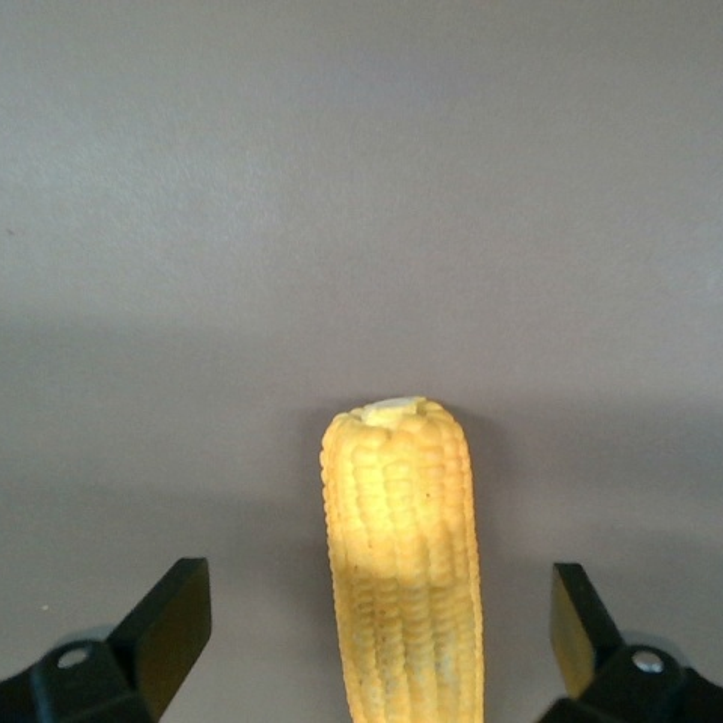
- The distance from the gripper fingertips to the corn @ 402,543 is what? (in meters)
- 0.016 m
